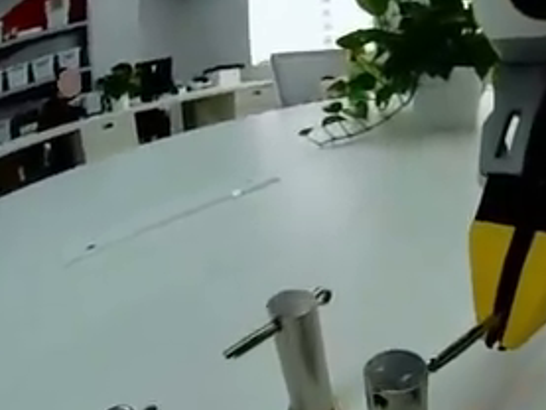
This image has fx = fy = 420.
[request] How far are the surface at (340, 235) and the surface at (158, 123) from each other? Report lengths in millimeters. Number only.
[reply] 3771
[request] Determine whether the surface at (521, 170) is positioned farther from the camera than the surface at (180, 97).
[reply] no
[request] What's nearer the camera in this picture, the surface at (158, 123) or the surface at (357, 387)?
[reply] surface at (357, 387)
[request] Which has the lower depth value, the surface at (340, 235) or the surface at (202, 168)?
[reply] surface at (340, 235)
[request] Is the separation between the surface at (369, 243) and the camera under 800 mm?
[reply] yes
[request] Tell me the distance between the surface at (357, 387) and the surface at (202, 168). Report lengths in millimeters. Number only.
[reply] 537
